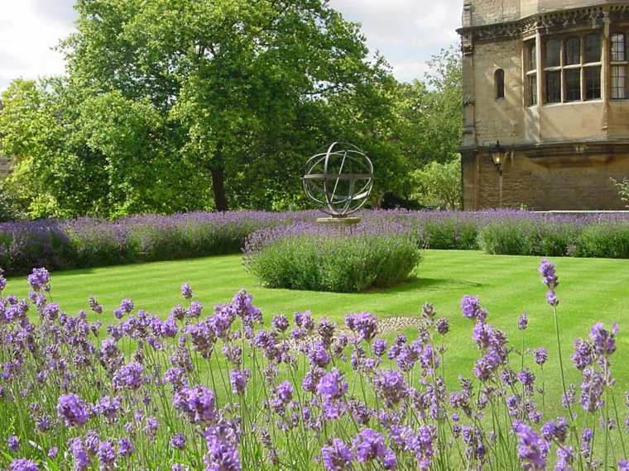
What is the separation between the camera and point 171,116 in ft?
88.7

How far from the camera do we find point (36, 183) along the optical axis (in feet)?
103

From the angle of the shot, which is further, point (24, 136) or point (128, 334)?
point (24, 136)

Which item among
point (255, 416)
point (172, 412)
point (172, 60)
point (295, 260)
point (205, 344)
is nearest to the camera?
point (205, 344)

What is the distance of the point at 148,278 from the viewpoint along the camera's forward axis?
1473cm

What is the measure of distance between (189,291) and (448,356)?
137 inches

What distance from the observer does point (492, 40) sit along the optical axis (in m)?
26.6

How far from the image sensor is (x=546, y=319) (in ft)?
29.7

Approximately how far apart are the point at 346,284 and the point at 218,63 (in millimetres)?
17270

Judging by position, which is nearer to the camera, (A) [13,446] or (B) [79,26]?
(A) [13,446]

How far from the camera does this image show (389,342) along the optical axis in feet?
26.3

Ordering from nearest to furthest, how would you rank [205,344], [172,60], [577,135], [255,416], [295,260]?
[205,344] < [255,416] < [295,260] < [577,135] < [172,60]

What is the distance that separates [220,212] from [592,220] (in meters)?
11.5

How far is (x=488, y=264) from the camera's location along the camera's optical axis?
16125mm

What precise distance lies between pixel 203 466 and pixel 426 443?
125cm

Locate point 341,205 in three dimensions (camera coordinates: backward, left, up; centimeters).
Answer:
(-2948, -109, 122)

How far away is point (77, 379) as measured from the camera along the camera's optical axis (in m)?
4.77

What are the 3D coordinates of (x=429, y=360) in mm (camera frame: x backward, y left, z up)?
(-3668, -578, -632)

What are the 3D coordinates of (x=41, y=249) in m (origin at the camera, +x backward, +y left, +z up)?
(-17.27, 6.47, -0.32)

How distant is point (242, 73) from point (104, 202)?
788 cm

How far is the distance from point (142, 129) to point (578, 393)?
23.7 m

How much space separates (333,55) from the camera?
31062mm

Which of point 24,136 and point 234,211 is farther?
point 24,136
